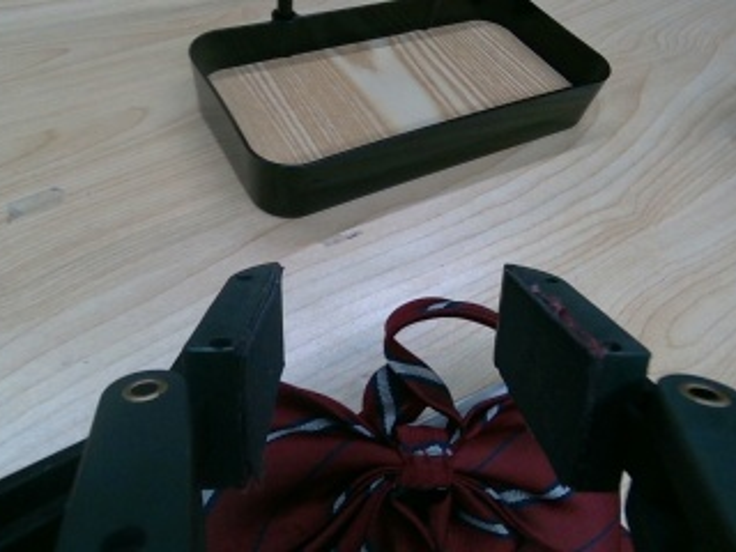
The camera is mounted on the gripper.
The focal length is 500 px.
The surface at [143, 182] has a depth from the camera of 21 centimeters.
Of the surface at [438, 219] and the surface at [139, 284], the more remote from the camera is the surface at [438, 219].
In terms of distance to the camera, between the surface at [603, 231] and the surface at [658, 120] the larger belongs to the surface at [658, 120].
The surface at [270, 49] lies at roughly 25 centimeters from the camera.
